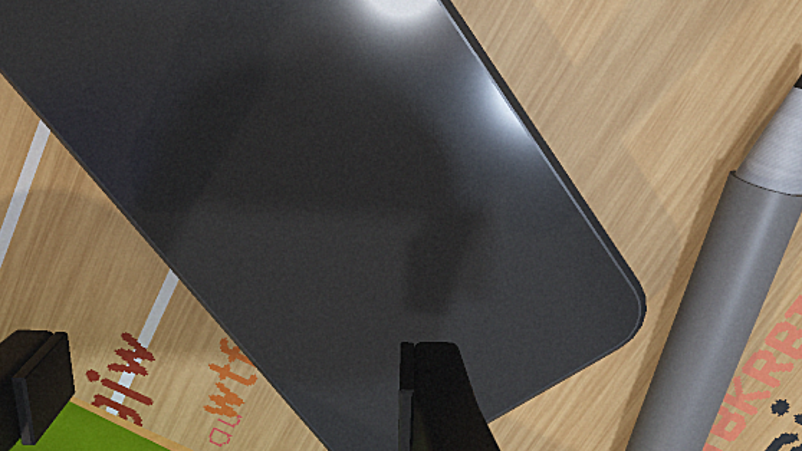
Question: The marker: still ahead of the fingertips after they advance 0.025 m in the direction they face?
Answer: No.

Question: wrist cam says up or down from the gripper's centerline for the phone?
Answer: Up.

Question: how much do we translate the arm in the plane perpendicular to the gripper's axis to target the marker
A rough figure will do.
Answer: Right by 0.09 m, then up by 0.00 m.

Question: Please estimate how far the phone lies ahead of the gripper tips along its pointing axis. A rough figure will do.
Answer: ~0.02 m.

